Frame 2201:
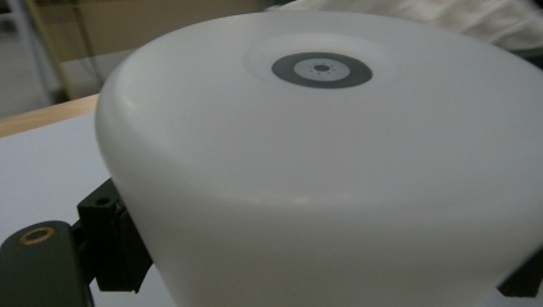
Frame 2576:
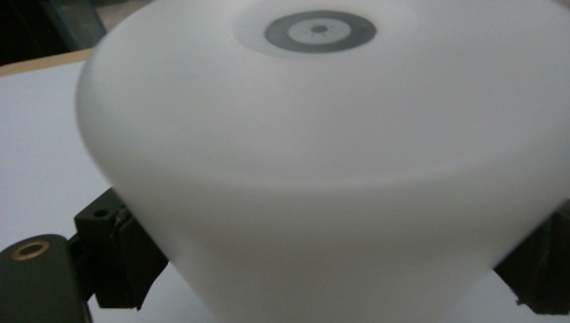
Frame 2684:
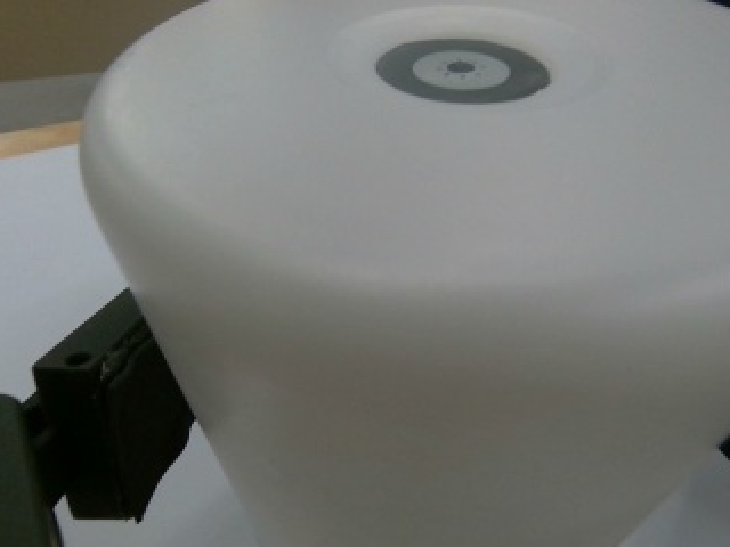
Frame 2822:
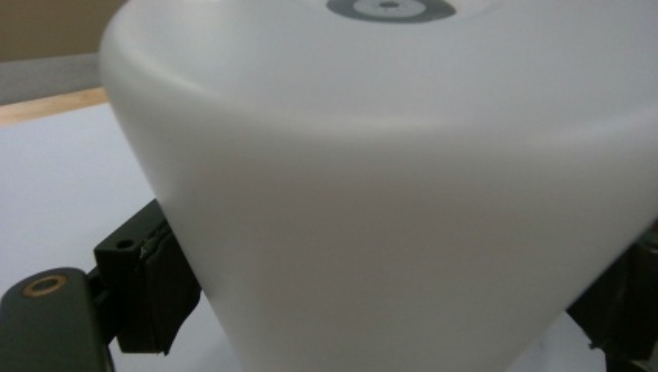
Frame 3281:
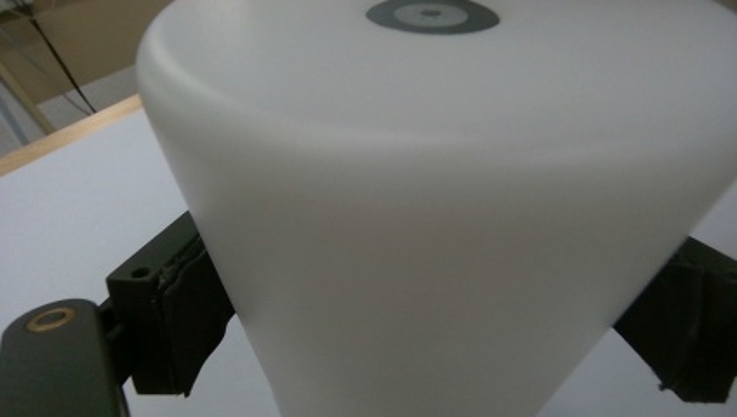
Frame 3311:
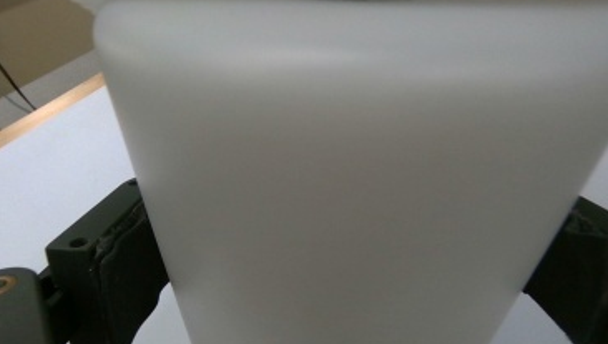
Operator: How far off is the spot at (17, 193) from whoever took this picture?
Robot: 28 centimeters
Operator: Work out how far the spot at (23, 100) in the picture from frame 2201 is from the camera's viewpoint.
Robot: 169 centimeters
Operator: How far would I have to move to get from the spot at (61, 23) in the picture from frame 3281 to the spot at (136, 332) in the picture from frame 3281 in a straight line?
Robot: 161 centimeters
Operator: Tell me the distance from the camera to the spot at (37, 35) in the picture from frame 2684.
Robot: 137 centimeters
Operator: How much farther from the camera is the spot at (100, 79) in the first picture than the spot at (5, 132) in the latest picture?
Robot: 106 centimeters
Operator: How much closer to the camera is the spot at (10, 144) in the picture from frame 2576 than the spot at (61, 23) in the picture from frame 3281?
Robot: 98 centimeters
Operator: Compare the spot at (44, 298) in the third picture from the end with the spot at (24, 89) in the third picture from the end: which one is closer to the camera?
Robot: the spot at (44, 298) in the third picture from the end
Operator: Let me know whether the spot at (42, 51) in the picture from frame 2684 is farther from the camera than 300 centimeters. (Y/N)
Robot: N
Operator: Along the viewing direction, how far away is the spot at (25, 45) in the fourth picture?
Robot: 124 centimeters
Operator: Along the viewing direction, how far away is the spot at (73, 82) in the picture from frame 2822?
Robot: 141 centimeters
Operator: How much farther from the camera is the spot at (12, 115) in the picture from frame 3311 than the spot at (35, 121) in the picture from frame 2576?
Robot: 111 centimeters
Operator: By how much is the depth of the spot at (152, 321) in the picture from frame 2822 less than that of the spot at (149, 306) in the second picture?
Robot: 7 centimeters
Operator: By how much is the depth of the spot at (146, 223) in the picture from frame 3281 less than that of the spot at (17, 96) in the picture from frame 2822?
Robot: 104 centimeters
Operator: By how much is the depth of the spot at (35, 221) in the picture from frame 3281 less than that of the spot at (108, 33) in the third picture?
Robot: 124 centimeters
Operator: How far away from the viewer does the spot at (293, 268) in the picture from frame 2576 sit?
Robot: 4 centimeters
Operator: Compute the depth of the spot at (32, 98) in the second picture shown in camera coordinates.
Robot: 28 centimeters
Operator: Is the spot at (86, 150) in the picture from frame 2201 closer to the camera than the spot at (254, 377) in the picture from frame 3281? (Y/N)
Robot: N
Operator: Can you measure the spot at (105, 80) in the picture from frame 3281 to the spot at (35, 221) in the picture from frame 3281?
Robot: 140 centimeters
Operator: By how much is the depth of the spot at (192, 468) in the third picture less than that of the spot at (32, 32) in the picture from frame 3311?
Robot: 111 centimeters
